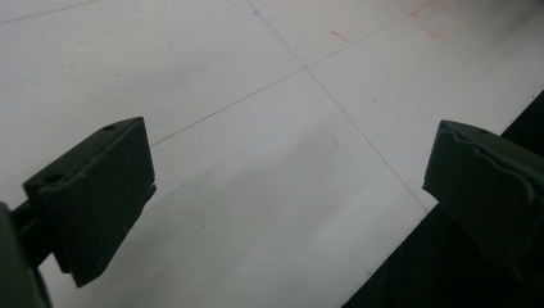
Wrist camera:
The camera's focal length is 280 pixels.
### Which has the lower depth value, the spot at pixel [187, 179] or the spot at pixel [203, 16]?
The spot at pixel [187, 179]

### Which has the lower depth value, the spot at pixel [304, 16] or the spot at pixel [187, 163]?
The spot at pixel [187, 163]

### Give the depth of the spot at pixel [385, 291] relative to the camera.
Approximately 5.1 in

